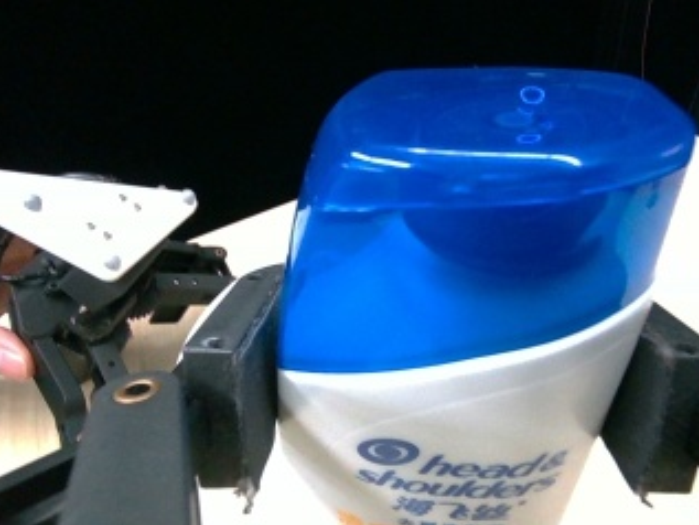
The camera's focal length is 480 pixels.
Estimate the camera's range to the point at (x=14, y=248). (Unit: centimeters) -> 25.2 cm
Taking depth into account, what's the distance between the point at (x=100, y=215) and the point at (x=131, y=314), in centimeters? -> 7.3 cm
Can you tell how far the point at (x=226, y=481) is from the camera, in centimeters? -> 7.4 cm
